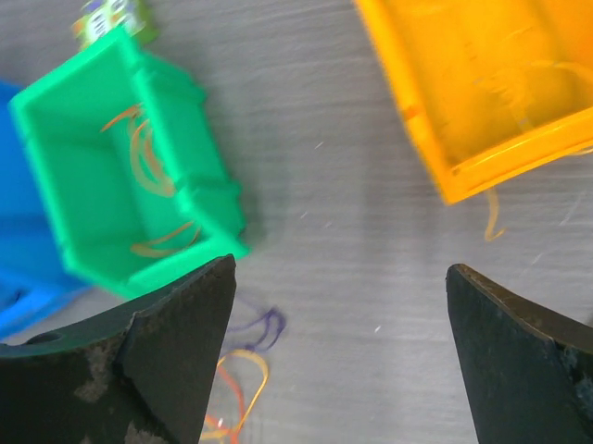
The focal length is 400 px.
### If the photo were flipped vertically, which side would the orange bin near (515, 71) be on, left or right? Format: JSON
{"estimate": "right"}

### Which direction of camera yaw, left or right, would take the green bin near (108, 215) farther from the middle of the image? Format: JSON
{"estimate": "right"}

